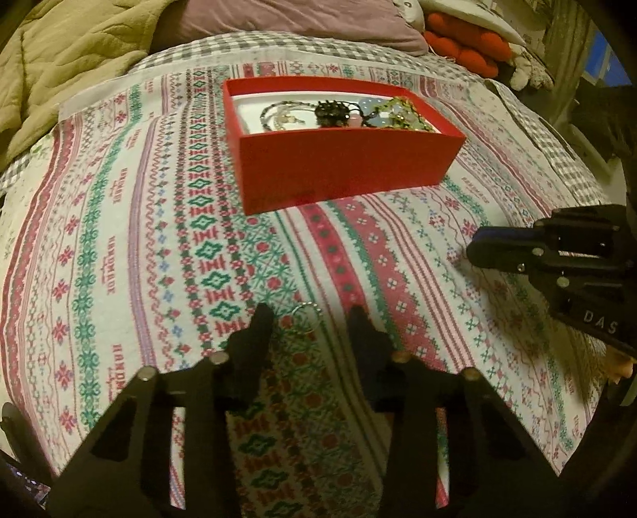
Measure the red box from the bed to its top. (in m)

0.050 meters

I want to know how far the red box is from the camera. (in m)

0.127 meters

